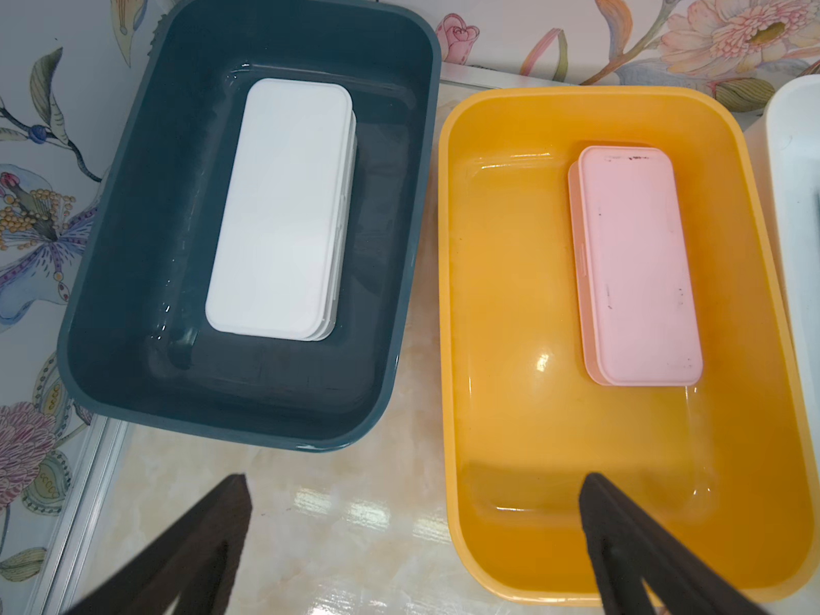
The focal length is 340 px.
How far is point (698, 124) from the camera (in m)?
0.29
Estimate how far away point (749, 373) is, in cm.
26.0
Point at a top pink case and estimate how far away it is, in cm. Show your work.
Pixel: (641, 342)
Endpoints: (622, 147), (645, 385)
Span in the image = sqrt((645 - 622)^2 + (385 - 147)^2) = 239 px
Real span ≈ 19.9 cm
Depth = focal length * real span / span in the image = 340 * 19.9 / 239 = 28.3 cm
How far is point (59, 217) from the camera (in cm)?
29.4
